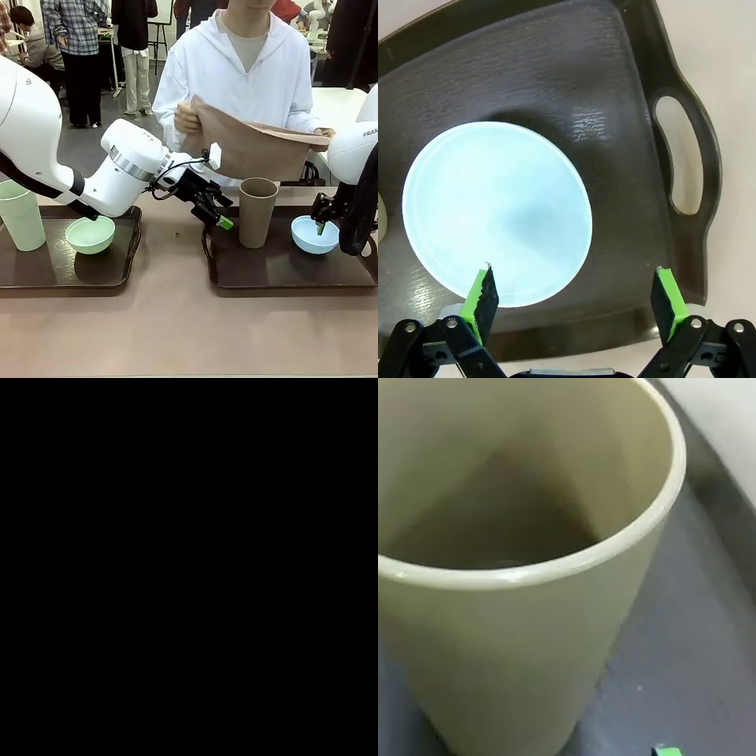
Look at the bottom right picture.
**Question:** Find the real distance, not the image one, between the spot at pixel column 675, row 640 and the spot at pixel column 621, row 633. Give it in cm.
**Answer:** about 3.0 cm

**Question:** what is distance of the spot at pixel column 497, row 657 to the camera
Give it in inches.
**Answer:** about 4.1 in

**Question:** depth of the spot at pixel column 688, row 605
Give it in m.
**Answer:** about 0.280 m

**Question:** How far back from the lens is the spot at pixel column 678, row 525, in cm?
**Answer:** about 31.9 cm

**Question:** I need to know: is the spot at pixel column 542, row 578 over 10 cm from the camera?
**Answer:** no

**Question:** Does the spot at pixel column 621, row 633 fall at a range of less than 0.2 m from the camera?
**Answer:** no

